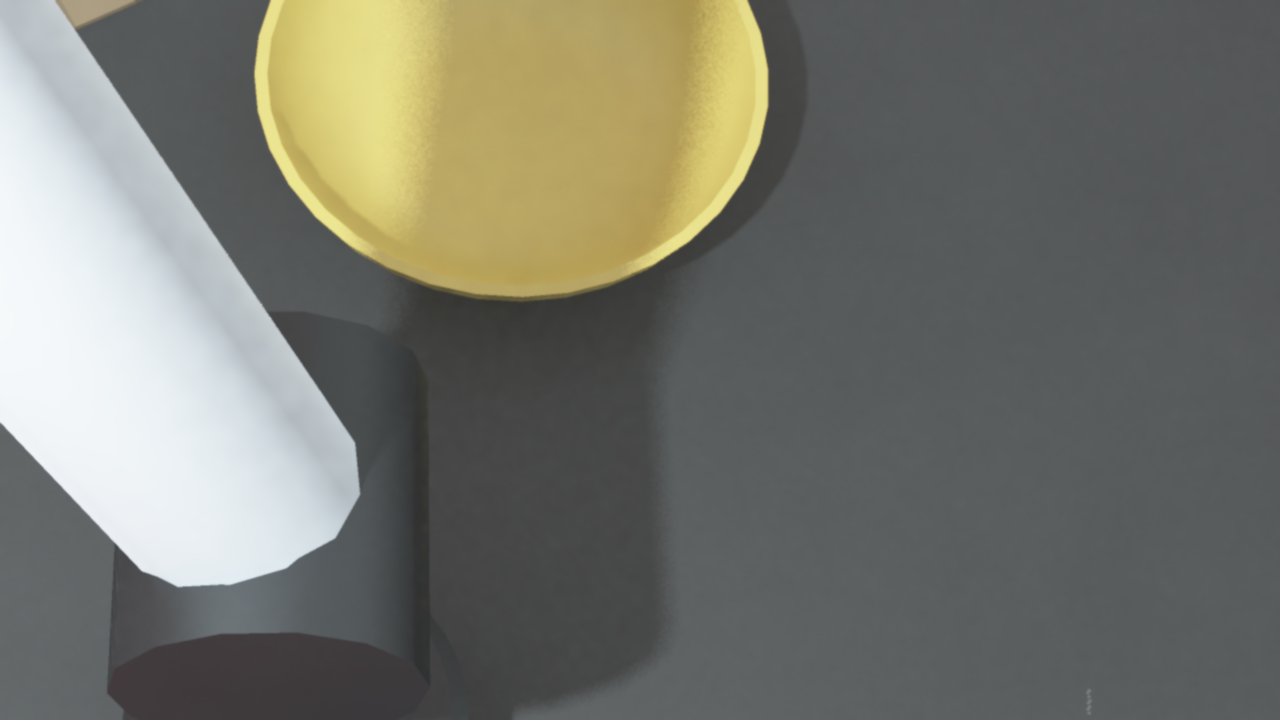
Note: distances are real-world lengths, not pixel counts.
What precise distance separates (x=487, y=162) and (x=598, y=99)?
0.114ft

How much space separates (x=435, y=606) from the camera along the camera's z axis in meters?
0.619

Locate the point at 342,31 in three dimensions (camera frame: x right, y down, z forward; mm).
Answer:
(-76, -84, 675)

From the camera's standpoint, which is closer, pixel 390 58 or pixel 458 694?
pixel 458 694

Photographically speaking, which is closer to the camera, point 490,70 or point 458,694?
point 458,694

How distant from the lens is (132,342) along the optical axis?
1.245 ft

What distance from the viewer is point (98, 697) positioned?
60.3cm

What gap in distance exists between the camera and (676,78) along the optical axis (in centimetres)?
68.0

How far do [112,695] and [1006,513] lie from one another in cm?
25.3

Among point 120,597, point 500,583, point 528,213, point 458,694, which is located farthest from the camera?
point 528,213

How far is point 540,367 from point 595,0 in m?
0.105

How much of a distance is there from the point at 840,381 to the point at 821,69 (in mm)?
93

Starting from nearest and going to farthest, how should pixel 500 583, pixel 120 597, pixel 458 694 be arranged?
pixel 120 597
pixel 458 694
pixel 500 583

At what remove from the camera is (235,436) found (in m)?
0.414

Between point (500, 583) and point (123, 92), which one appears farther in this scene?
point (123, 92)

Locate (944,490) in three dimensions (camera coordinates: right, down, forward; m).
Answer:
(0.074, 0.032, 0.643)

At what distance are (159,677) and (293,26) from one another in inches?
9.61

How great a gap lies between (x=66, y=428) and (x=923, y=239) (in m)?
0.326

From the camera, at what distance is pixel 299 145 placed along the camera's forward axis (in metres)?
0.650

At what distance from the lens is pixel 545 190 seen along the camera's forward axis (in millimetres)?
669

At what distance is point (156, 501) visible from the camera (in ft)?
1.366

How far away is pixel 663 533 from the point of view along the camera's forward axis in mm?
632

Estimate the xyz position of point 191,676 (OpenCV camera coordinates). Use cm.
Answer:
(-7.9, 5.6, 46.1)
